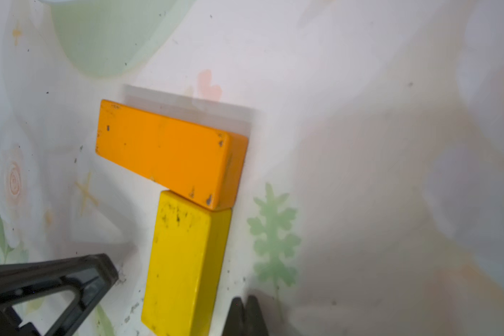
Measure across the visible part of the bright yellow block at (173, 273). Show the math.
Actual span: about 3.2 cm
Opposite edges: (149, 269), (218, 282)
Apparent span = sqrt((218 - 149)^2 + (282 - 269)^2) = 70 px
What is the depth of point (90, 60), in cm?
15.6
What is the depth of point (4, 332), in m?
0.125
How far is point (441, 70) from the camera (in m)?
0.065
